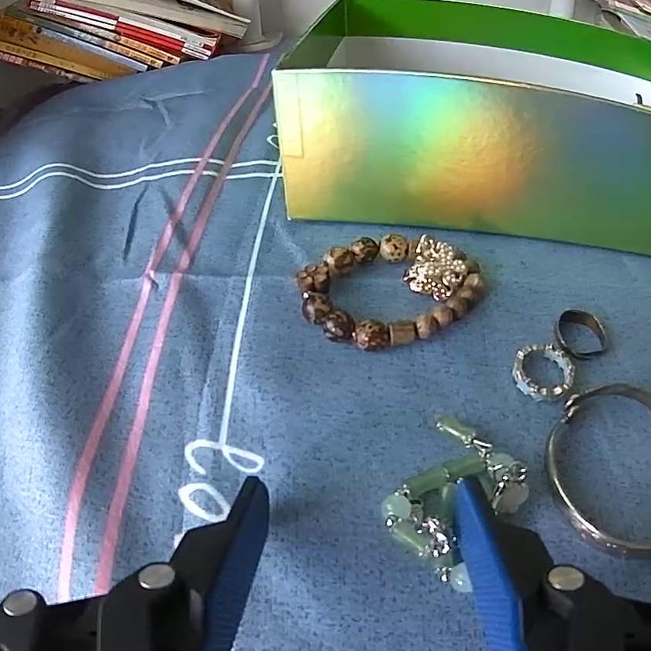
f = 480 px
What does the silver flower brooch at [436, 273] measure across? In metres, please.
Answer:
Around 0.021 metres.
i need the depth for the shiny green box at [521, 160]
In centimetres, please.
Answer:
Around 17.1 centimetres.
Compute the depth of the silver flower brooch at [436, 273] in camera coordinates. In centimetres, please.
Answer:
Around 17.5 centimetres.
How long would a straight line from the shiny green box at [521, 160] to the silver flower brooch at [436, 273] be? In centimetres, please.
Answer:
Around 6.0 centimetres.
